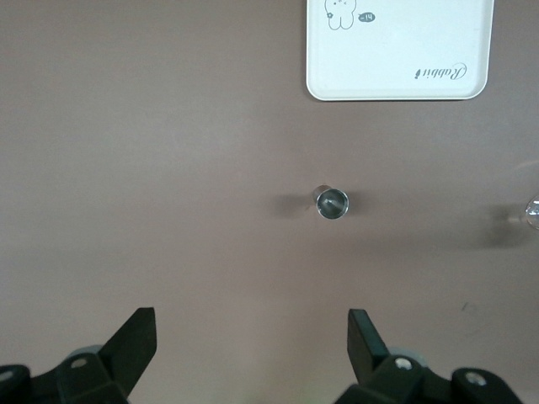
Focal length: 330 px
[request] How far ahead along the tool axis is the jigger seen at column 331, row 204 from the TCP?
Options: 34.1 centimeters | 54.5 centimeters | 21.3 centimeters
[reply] 34.1 centimeters
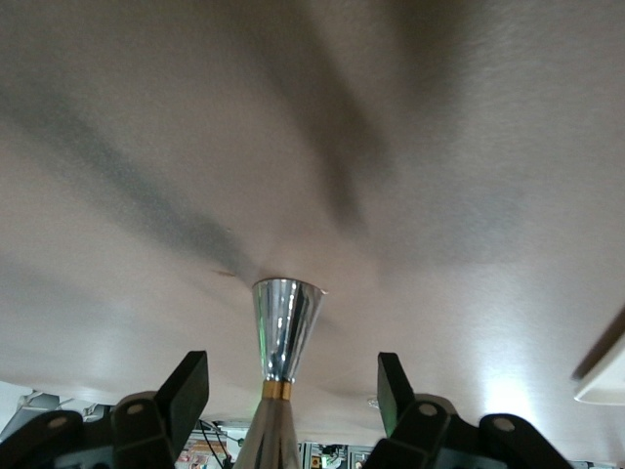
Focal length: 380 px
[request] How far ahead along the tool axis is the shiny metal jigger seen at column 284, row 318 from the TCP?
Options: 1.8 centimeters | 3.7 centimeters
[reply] 3.7 centimeters
